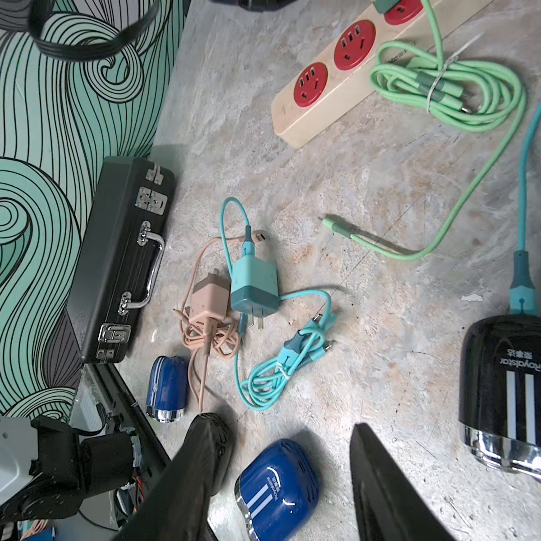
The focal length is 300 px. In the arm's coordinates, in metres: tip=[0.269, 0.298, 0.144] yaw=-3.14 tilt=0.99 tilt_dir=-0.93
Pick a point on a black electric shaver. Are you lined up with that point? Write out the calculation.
Black electric shaver: pixel (534, 389)
Going straight down, the gripper lands at: (424, 400)
Error right in the picture ≈ 0.058 m
Error up in the picture ≈ 0.011 m
Picture right, in the arm's axes = (cos(yaw), sin(yaw)) = (cos(-3.14), sin(-3.14)) = (-1.000, -0.002)
Picture up, in the arm's axes = (-sin(yaw), cos(yaw)) = (0.002, -1.000)
Move = error right × picture right + error up × picture up = 0.058 × (-1.000, -0.002) + 0.011 × (0.002, -1.000) = (-0.058, -0.011) m
Target = tip + move = (0.269, 0.298) + (-0.058, -0.011) = (0.211, 0.287) m
Distance to move = √((-0.058)² + (-0.011)²) = 0.059 m
Lined up (within 0.02 m)? 0.059 ≥ 0.02, so no
